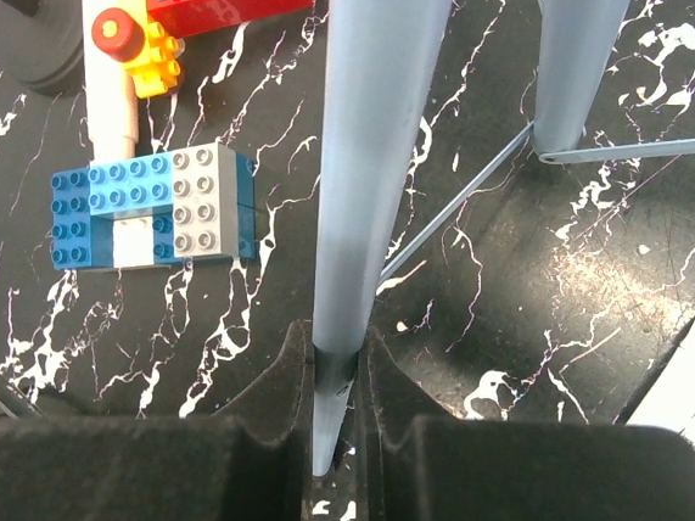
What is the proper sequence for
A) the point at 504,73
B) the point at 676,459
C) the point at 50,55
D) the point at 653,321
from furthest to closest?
1. the point at 50,55
2. the point at 504,73
3. the point at 653,321
4. the point at 676,459

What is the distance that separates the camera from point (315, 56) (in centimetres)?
29.8

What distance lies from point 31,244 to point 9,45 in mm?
155

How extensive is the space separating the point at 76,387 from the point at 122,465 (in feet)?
1.225

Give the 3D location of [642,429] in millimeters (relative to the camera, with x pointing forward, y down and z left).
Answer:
(33, 12, -21)

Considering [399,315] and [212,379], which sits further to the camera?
[212,379]

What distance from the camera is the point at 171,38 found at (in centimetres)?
30.5

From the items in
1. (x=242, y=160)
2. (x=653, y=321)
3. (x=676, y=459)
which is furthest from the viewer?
(x=242, y=160)

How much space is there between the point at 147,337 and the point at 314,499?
0.155 m

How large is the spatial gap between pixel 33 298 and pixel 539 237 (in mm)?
366

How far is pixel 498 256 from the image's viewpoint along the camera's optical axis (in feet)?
0.829

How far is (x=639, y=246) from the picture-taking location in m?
0.231

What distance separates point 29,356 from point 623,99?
432 millimetres

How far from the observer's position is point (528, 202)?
25.0cm

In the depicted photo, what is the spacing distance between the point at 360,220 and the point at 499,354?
0.626 feet

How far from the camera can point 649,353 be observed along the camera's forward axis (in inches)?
8.88

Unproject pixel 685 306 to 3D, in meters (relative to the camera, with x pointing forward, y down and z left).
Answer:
(0.222, 0.021, -0.159)

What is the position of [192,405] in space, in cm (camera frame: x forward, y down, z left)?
(31.0, 9.6, 10.2)

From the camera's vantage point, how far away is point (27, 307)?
0.367 meters

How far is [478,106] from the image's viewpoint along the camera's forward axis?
262mm

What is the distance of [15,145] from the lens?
0.383m

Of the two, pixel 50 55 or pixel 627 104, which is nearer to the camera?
pixel 627 104

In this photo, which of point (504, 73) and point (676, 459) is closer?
point (676, 459)
